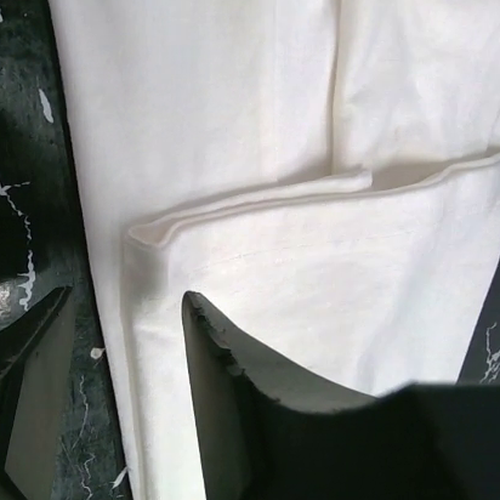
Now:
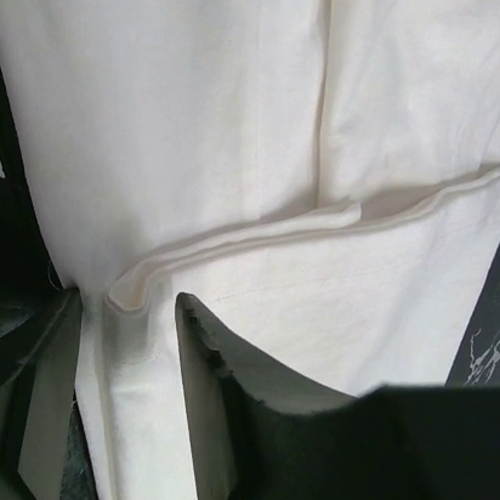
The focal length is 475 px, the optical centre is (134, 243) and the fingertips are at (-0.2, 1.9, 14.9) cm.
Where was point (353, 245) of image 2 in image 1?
[365, 209]
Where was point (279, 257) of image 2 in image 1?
[296, 218]
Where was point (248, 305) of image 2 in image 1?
[266, 264]
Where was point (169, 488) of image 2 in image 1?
[191, 444]
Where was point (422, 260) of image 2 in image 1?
[433, 230]
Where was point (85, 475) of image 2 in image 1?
[112, 427]
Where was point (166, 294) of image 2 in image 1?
[187, 245]
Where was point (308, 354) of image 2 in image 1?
[325, 318]
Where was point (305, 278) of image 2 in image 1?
[320, 239]
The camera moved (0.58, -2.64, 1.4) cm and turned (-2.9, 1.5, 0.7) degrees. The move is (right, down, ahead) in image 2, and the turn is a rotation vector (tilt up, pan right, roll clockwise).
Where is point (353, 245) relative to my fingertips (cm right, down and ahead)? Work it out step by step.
In image 1: (365, 209)
Lens distortion: small
Without the rotation = (365, 209) rotated by (2.9, -1.5, -0.7) degrees = (350, 183)
Disparity in y = 183 - 245 = -62 px
Pixels from centre = 183 - 243 = -60 px
Depth = (focal length * move down - pixels from centre * move ahead) / disparity = (475 * (-2.64) - (-60) * 1.4) / (-62) = (-1254 - (-84)) / (-62) = -1170 / (-62) = 18.9 cm
Right of the camera = (x - centre x) * depth / focal length = (353 - 134) * 18.9 / 475 = 8.7 cm
Down from the camera = (y - centre y) * depth / focal length = (245 - 243) * 18.9 / 475 = 0.1 cm
From the fingertips = (right, down, depth) - fingertips = (8.7, 0.1, 18.9) - (-0.2, 1.9, 14.9) = (8.9, -1.8, 4.0) cm
Would closing now pinch that exact spot? no
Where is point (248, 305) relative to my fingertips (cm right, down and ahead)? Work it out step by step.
In image 1: (266, 264)
Lens distortion: small
Without the rotation = (266, 264) rotated by (2.9, -1.5, -0.7) degrees = (253, 238)
Disparity in y = 238 - 305 = -67 px
Pixels from centre = 238 - 243 = -5 px
Depth = (focal length * move down - pixels from centre * move ahead) / disparity = (475 * (-2.64) - (-5) * 1.4) / (-67) = (-1254 - (-7)) / (-67) = -1247 / (-67) = 18.6 cm
Right of the camera = (x - centre x) * depth / focal length = (248 - 134) * 18.6 / 475 = 4.5 cm
Down from the camera = (y - centre y) * depth / focal length = (305 - 243) * 18.6 / 475 = 2.4 cm
From the fingertips = (right, down, depth) - fingertips = (4.5, 2.4, 18.6) - (-0.2, 1.9, 14.9) = (4.7, 0.5, 3.7) cm
Would closing now pinch that exact spot? no
